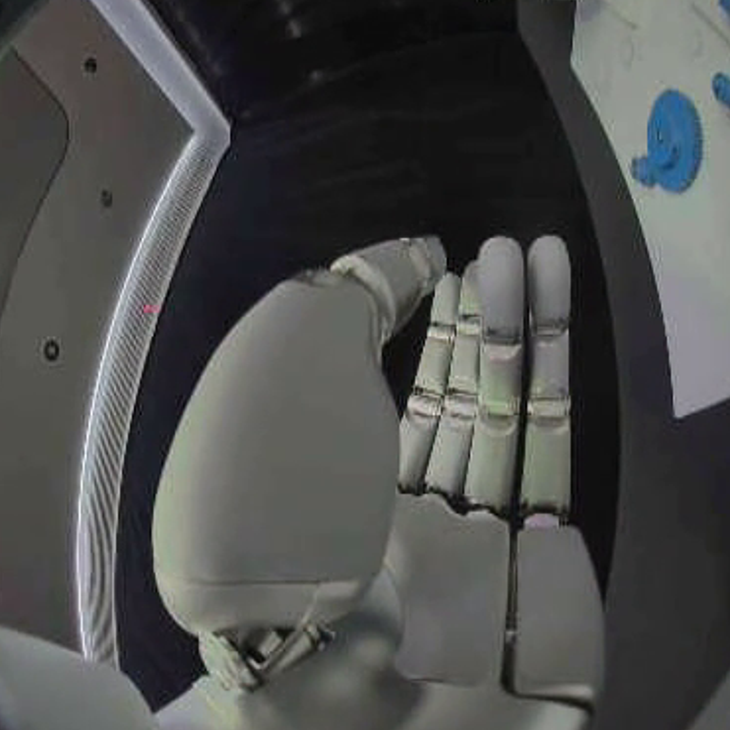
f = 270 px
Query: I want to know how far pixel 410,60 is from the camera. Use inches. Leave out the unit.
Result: 30.0
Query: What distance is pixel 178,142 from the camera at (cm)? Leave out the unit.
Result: 102.1
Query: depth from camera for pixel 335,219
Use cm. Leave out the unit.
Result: 75.5
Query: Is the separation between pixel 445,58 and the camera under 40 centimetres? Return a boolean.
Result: false
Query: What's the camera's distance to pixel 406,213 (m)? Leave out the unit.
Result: 0.667
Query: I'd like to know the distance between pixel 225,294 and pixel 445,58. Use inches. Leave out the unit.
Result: 43.2
